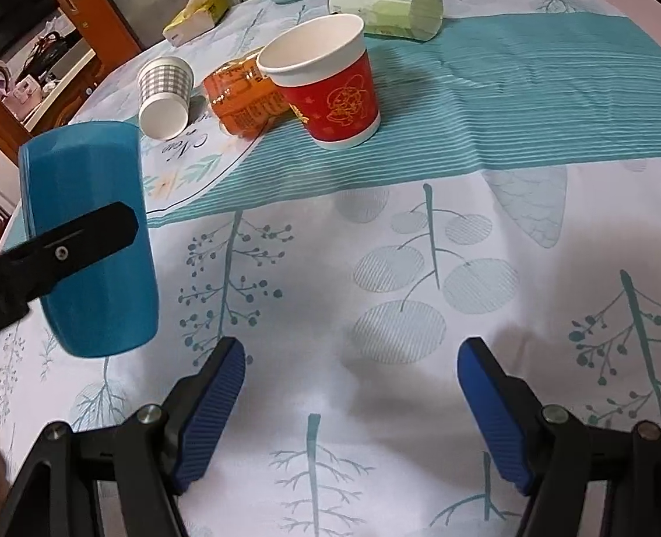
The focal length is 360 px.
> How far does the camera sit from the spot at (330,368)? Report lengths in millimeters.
Estimated at 164 mm.
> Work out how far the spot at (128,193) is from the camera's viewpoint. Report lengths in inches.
That's 5.2 in.
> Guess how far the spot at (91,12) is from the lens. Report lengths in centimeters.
I'd say 55.9 cm.
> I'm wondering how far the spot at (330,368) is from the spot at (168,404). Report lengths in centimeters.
Close to 9.2 cm.
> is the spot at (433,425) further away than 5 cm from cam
yep
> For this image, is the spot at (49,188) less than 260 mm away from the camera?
yep
